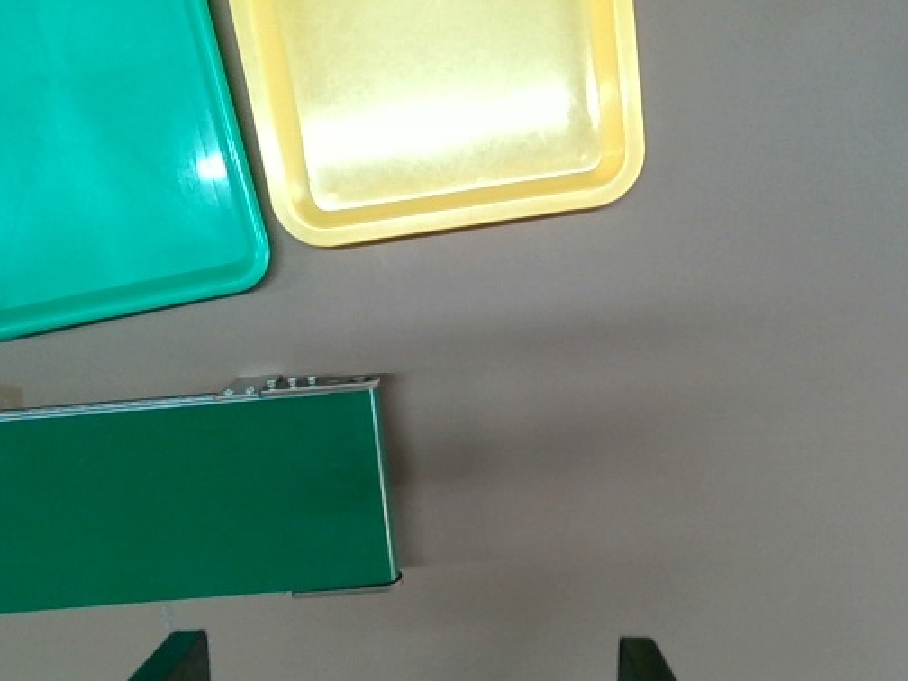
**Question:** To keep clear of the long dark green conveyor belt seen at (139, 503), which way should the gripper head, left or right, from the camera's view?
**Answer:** right

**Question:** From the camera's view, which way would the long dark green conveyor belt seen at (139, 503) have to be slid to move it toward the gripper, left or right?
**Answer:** right

